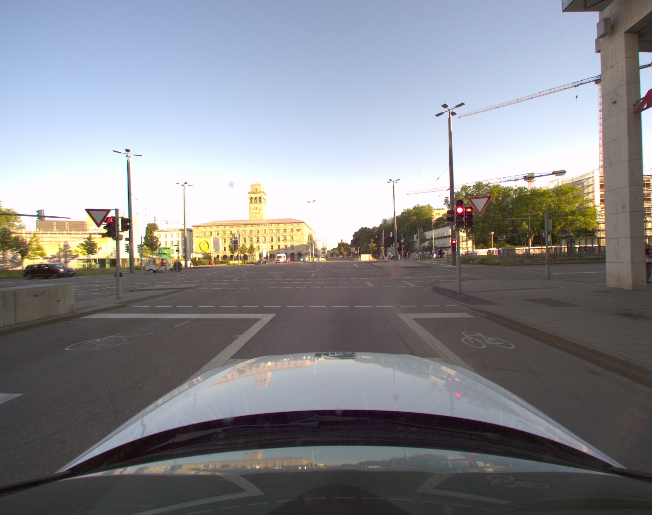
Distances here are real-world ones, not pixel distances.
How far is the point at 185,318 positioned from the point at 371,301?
17.9 feet

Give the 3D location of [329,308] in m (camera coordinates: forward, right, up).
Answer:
(7.38, 0.10, -1.46)

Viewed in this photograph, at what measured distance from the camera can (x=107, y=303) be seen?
9037mm

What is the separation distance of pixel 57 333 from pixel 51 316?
5.30ft

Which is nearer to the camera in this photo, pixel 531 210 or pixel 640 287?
pixel 640 287

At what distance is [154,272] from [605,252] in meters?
38.1

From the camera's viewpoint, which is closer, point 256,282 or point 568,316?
point 568,316

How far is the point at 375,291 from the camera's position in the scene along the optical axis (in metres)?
10.9

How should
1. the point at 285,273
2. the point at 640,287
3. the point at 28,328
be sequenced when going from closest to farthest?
1. the point at 28,328
2. the point at 640,287
3. the point at 285,273

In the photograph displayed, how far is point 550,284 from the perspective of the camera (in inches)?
430

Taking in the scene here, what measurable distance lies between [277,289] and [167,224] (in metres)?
35.3

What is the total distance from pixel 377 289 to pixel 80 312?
982cm

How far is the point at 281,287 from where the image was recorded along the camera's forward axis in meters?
12.4

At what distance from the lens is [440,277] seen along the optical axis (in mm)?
15383

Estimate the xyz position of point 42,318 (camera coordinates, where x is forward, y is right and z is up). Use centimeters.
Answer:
(617, -672, -142)

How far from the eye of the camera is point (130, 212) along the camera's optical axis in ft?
101

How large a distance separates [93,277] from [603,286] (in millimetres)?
39815

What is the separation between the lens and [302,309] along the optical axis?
24.4 ft

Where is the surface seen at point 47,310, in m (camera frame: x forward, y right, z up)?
(6.28, -6.73, -1.26)

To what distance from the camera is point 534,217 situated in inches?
2520

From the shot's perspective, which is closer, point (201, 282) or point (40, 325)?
point (40, 325)

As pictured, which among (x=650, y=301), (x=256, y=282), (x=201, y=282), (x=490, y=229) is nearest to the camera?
(x=650, y=301)

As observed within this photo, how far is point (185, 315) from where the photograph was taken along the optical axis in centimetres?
690
